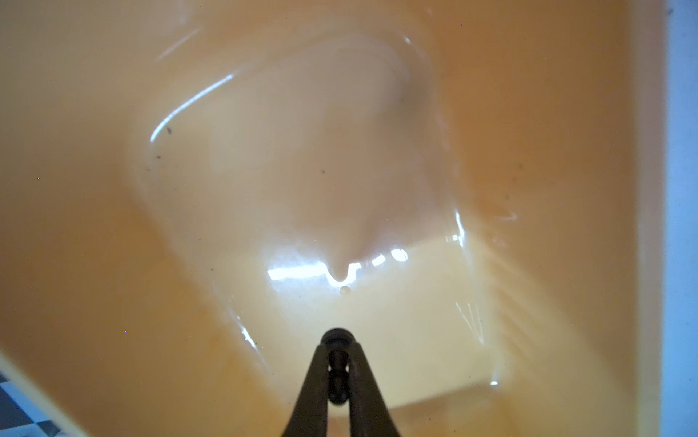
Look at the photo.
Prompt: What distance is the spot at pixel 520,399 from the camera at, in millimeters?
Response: Roughly 132 millimeters

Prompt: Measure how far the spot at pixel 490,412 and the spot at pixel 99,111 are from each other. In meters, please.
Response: Roughly 0.247 meters

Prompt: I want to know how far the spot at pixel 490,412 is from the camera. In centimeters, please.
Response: Roughly 14.7 centimeters

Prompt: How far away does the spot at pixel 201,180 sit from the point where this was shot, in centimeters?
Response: Roughly 11.3 centimeters

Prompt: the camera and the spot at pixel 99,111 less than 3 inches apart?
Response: Nope

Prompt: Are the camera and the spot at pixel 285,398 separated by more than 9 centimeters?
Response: Yep

